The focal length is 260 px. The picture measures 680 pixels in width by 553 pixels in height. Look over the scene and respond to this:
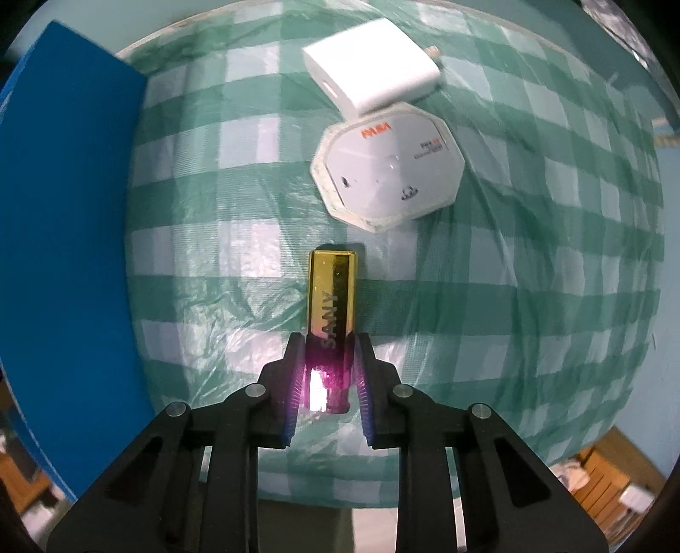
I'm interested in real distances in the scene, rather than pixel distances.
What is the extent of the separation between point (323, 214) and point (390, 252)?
38mm

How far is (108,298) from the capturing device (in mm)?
122

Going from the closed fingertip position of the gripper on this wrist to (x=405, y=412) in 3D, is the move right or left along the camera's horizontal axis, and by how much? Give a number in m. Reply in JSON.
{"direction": "right", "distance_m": 0.021}

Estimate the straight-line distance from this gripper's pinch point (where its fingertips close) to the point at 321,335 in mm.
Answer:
19

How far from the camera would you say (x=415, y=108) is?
0.097 m

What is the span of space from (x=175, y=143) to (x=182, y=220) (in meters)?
0.050

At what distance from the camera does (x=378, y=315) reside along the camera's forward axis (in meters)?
0.132

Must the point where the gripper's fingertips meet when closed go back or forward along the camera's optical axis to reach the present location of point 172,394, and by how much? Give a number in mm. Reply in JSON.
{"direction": "forward", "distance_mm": 21}

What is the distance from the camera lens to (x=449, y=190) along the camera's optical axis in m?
0.102

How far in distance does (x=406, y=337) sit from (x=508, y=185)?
0.339 ft

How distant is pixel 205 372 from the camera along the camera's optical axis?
14.5 cm

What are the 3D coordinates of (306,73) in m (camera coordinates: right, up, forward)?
(-0.013, 0.113, 0.116)

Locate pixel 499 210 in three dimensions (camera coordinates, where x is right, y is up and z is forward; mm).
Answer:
(93, 35, 119)

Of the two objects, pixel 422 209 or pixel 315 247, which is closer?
pixel 422 209

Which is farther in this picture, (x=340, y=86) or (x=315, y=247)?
(x=315, y=247)

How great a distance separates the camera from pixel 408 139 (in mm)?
99

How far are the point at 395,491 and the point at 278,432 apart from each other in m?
0.168

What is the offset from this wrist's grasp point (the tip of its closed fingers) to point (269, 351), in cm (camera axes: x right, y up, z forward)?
(-3.4, -0.6, 1.0)

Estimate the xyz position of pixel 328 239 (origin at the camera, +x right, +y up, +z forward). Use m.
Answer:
(-0.001, 0.018, 0.128)

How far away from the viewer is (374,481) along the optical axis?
0.149 meters

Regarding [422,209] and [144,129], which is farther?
[144,129]

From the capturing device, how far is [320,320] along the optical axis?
11.4 centimetres

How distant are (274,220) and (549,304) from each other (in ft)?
0.571

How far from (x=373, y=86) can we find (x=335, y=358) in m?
0.122

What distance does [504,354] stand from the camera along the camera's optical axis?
13.0 cm
